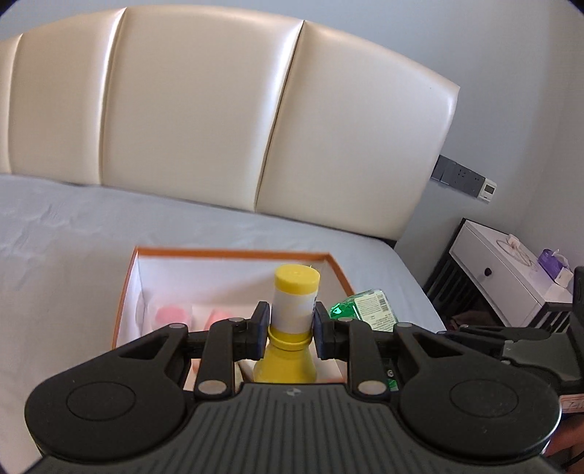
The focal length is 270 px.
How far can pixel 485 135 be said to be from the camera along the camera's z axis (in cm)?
69.7

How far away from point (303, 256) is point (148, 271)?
0.226 m

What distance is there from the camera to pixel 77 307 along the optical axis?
0.318 meters

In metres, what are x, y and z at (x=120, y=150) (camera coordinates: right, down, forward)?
(-0.445, -0.245, 0.571)

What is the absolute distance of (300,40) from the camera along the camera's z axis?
490 mm

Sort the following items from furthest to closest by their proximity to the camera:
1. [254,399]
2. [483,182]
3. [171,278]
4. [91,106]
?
1. [483,182]
2. [91,106]
3. [171,278]
4. [254,399]

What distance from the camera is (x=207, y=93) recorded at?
0.530m

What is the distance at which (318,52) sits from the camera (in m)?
0.499

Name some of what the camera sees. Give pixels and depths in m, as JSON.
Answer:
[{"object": "big cream padded headboard", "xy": [204, 120], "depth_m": 0.566}, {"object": "orange box", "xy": [234, 252], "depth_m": 0.366}, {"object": "yellow bottle", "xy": [294, 310], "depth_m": 0.117}, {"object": "white nightstand", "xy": [511, 270], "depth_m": 0.604}]

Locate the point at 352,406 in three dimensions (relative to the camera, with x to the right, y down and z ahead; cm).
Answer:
(1.4, 3.7, 5.4)

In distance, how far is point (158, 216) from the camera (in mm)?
584

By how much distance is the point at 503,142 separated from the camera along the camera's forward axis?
2.328 feet

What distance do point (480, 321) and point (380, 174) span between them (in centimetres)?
82.7

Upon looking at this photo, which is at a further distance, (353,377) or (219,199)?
(219,199)

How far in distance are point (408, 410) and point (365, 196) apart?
0.688 metres

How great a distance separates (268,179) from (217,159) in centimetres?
13.6

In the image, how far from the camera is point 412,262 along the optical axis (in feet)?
3.135

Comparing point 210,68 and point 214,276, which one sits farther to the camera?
point 210,68
